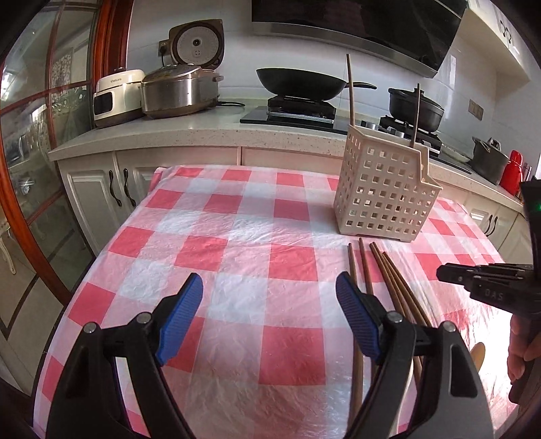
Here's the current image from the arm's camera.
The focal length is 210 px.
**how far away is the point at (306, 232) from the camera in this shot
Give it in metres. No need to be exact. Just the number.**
0.29

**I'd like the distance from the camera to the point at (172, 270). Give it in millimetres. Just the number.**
219

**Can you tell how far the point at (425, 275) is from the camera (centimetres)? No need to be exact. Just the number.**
23

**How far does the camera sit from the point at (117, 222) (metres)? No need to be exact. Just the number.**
0.60

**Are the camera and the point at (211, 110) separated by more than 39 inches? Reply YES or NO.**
NO

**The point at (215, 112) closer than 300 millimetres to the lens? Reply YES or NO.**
NO

